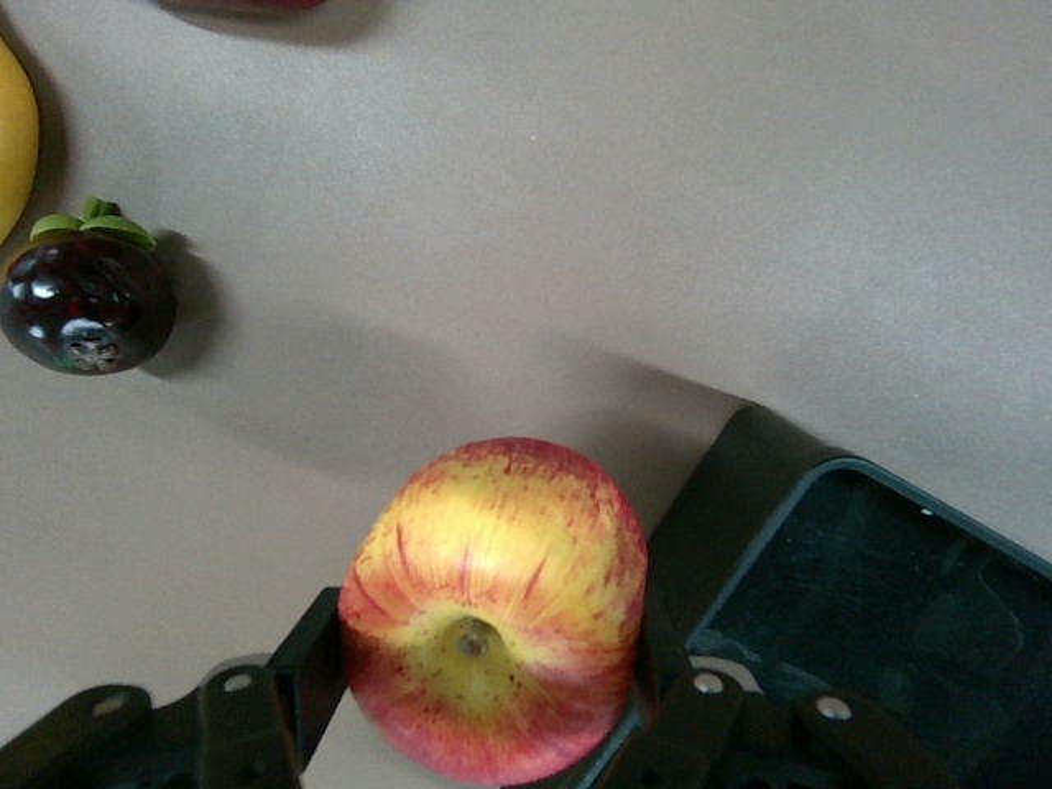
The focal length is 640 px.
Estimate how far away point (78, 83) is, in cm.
26.5
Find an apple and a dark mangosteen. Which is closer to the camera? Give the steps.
Apple: at (495, 610), depth ≈ 12.5 cm
Dark mangosteen: at (86, 301), depth ≈ 23.7 cm
Depths: 12.5 < 23.7
Answer: apple
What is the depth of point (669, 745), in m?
0.090
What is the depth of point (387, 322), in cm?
28.0
